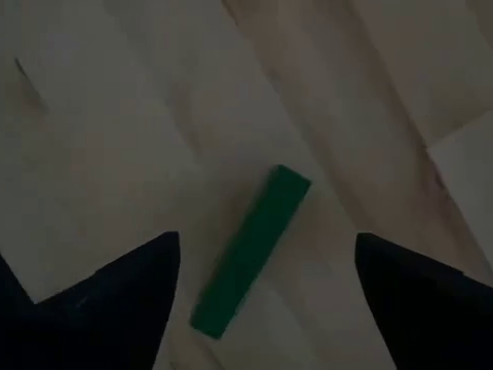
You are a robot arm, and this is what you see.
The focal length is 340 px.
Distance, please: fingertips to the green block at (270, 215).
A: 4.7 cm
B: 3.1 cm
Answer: B
